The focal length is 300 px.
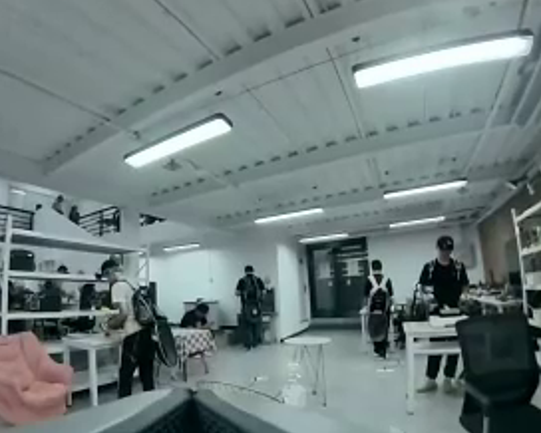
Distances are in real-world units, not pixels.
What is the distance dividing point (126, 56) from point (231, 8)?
2.764 feet

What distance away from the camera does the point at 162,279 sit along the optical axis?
639.7 cm

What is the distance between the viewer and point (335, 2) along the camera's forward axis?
1767 mm

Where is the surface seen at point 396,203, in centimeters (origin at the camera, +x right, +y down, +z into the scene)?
(226.4, -24.3, 540.7)

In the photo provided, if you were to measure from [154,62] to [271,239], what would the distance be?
4121mm

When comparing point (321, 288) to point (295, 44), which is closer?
point (295, 44)

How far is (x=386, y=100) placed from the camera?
290.8 cm

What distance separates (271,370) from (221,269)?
2438 millimetres

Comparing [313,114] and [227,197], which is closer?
[313,114]

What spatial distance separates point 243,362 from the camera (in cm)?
452.6

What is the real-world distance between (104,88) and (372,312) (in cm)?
458.2

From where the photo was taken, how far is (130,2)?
1.48m

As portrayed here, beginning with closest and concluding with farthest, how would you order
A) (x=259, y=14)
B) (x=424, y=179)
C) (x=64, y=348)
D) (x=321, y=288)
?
(x=259, y=14) → (x=64, y=348) → (x=424, y=179) → (x=321, y=288)

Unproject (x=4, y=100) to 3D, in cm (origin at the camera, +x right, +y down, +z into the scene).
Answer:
(-226.4, -111.6, 188.9)

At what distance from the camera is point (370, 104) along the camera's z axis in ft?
9.73

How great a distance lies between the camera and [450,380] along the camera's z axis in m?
3.10

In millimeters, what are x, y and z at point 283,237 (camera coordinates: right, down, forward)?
(262, 408, 5980)

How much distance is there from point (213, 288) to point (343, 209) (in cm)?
296.1

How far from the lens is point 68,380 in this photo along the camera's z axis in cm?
185.6

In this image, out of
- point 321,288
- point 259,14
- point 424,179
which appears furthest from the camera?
point 321,288

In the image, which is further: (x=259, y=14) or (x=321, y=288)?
(x=321, y=288)

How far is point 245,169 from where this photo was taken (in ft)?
13.55

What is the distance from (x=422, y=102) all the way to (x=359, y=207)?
108.13 inches
